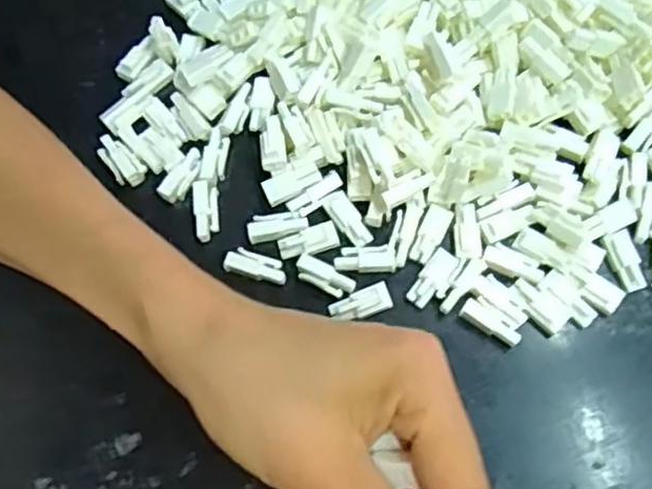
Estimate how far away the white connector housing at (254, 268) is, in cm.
28.6
